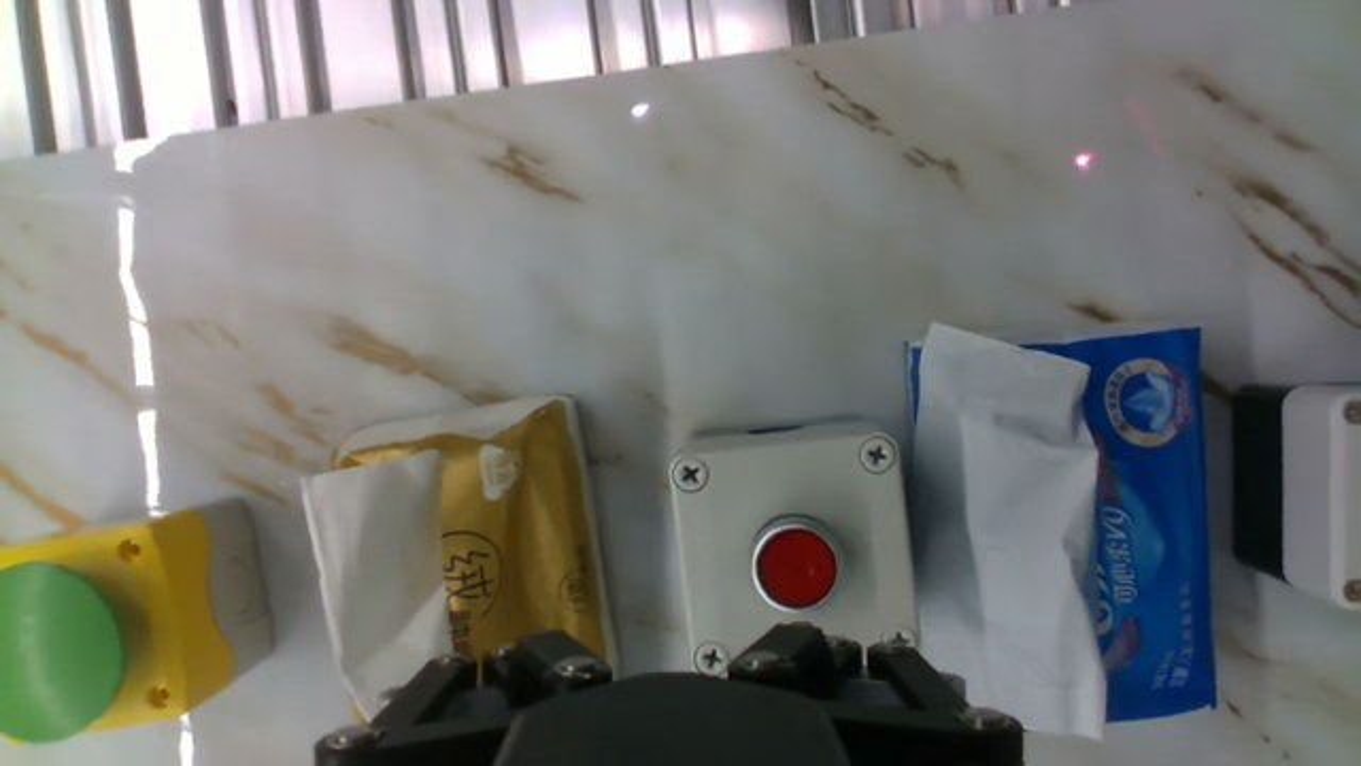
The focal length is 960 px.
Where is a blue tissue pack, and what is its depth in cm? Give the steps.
Pixel: (1145, 588)
Edge pixels: (1112, 337), (1158, 715)
Size in pixels = √((1158 - 1112)² + (715 - 337)²) = 381 px
True size ≈ 13.5 cm
Distance = focal length · true size / size in pixels = 960 · 13.5 / 381 = 34.0 cm
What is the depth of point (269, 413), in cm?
40.1
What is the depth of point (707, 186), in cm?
38.9
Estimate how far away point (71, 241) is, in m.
0.404
